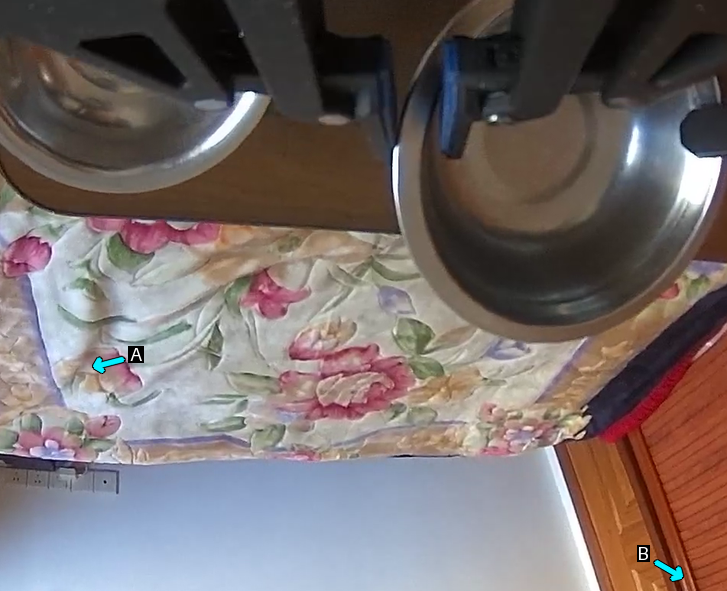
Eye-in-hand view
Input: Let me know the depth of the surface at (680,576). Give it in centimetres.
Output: 104 cm
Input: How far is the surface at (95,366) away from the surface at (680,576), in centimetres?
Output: 130 cm
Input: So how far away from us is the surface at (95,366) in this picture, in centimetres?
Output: 90 cm
